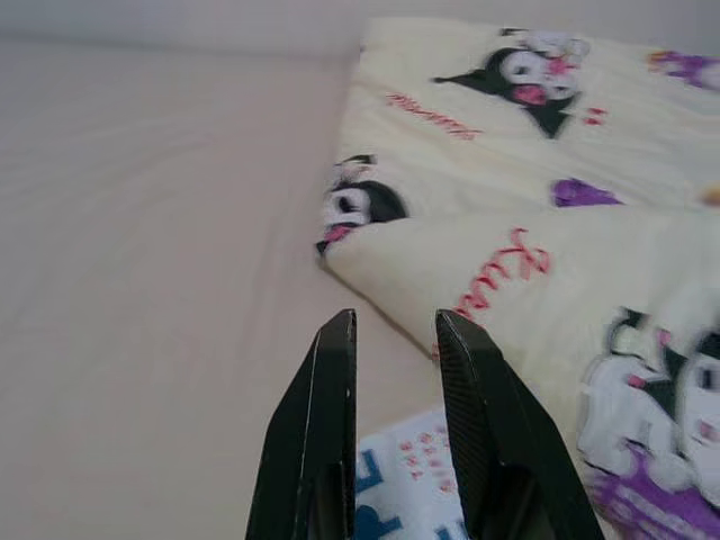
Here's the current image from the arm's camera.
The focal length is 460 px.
closer to camera: the point at 114,19 or the point at 403,313?
A) the point at 403,313 B) the point at 114,19
A
How far is the point at 191,300 from me, looking through this camera?
A) 170.4 cm B) 89.7 cm C) 47.2 cm
C
Depth reading at the point at 324,255?
A) 48.3 cm B) 101.3 cm C) 212.3 cm
A
Give me the depth of the point at 435,259.
A) 41.1 cm B) 147.0 cm C) 77.7 cm
A
